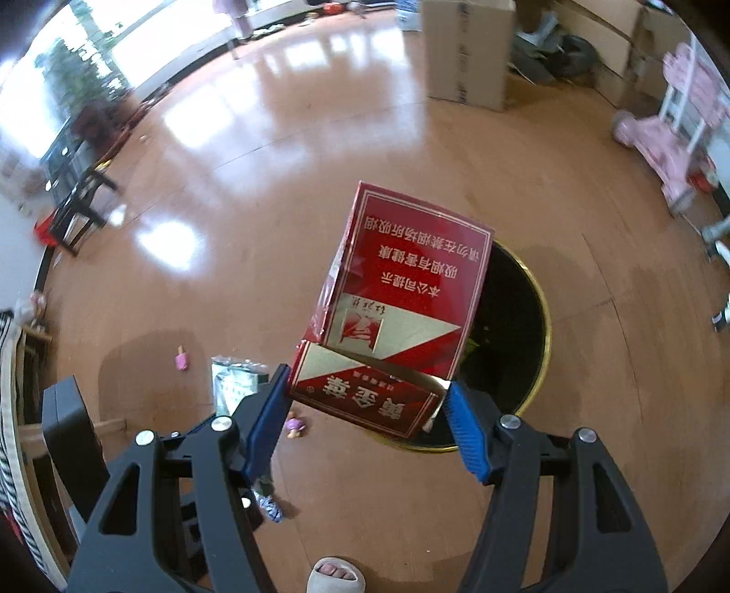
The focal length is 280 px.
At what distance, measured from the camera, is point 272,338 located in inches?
22.92

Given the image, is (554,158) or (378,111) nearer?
(554,158)

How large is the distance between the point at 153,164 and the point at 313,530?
1.57m

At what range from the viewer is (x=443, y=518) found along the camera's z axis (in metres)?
0.40

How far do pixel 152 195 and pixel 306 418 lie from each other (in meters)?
1.08

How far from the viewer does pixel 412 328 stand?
0.11 meters

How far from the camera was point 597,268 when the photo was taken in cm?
47.8

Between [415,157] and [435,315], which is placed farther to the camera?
[415,157]

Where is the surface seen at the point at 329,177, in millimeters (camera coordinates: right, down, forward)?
(-91, -321, 675)

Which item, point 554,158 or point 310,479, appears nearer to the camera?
point 310,479

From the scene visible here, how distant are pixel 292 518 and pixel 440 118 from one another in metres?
1.10

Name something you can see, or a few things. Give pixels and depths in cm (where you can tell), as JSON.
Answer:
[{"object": "small doll", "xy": [295, 427], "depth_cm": 50.4}, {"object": "dark chair", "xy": [80, 205]}, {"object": "red cigarette pack", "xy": [402, 292], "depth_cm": 10.7}]

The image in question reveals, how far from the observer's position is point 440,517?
1.321 ft

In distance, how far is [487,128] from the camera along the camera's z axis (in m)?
0.66

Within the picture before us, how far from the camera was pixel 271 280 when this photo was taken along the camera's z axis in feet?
2.04

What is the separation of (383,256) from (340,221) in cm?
55.0

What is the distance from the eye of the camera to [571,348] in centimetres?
43.8

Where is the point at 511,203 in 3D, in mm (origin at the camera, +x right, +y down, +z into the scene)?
(339, -229, 566)
